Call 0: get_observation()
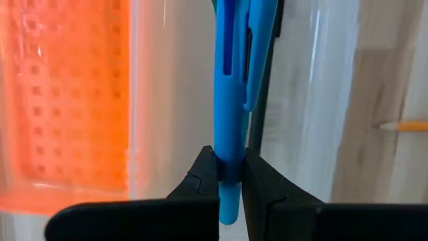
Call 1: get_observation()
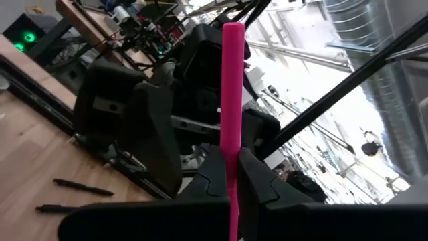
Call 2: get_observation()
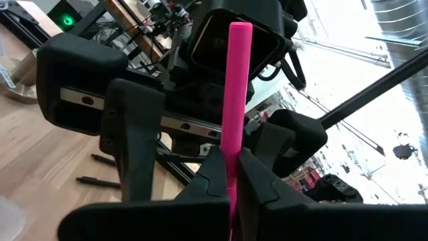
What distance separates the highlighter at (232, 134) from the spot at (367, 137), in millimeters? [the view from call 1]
4447mm
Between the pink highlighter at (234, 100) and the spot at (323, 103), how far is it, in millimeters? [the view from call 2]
5300mm
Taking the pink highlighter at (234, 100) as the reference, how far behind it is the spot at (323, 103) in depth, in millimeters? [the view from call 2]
4710mm
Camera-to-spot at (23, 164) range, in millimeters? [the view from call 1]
395mm
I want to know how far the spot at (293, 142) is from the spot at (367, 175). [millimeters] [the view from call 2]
4839mm
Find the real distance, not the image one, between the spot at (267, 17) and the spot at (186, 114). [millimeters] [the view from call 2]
82mm
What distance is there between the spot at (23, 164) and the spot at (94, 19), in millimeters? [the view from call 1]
1529mm
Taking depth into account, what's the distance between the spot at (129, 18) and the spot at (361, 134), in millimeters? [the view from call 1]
3979mm
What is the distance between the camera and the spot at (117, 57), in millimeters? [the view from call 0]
169mm
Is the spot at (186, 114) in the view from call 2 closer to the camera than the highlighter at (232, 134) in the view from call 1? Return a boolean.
False
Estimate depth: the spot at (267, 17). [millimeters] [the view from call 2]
127mm
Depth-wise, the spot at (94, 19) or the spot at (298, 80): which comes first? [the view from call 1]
The spot at (94, 19)
